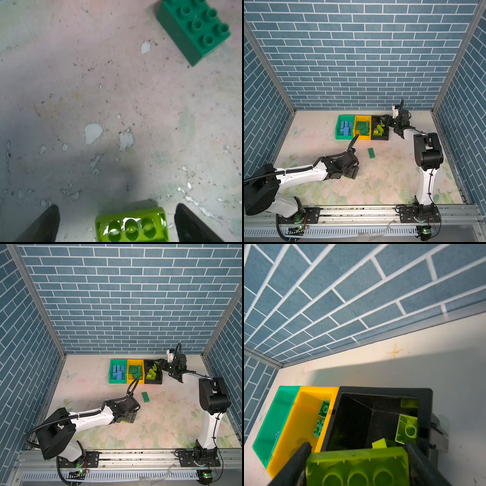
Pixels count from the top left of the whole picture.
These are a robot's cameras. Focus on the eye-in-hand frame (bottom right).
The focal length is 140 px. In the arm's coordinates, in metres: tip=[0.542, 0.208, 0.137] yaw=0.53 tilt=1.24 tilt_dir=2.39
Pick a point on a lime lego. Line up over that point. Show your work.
Lime lego: at (357, 466)
Spot straight below the gripper: (354, 448)
Gap right in the picture ≈ 0.011 m
Gap up in the picture ≈ -0.011 m
Picture right, in the arm's axes = (cos(yaw), sin(yaw)) = (cos(0.53), sin(0.53)) = (0.863, 0.506)
Picture up, in the arm's axes = (-sin(yaw), cos(yaw)) = (-0.506, 0.863)
Move = gap right * picture right + gap up * picture up = 0.011 * (0.863, 0.506) + (-0.011) * (-0.506, 0.863) = (0.015, -0.004) m
Target = tip + move = (0.542, 0.208) + (0.015, -0.004) = (0.557, 0.204) m
Length of the move = sqrt(0.015^2 + (-0.004)^2) = 0.016 m
Lined up already (within 0.02 m)? 0.016 < 0.02, so yes
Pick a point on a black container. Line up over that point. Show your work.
Black container: at (385, 390)
Spot straight below the gripper: (354, 448)
Gap right in the picture ≈ 0.011 m
Gap up in the picture ≈ 0.056 m
Picture right, in the arm's axes = (cos(yaw), sin(yaw)) = (cos(0.53), sin(0.53)) = (0.863, 0.506)
Picture up, in the arm's axes = (-sin(yaw), cos(yaw)) = (-0.506, 0.863)
Move = gap right * picture right + gap up * picture up = 0.011 * (0.863, 0.506) + 0.056 * (-0.506, 0.863) = (-0.019, 0.054) m
Target = tip + move = (0.542, 0.208) + (-0.019, 0.054) = (0.523, 0.262) m
Length of the move = sqrt((-0.019)^2 + 0.054^2) = 0.057 m
Lined up already (within 0.02 m)? 0.057 >= 0.02, so no
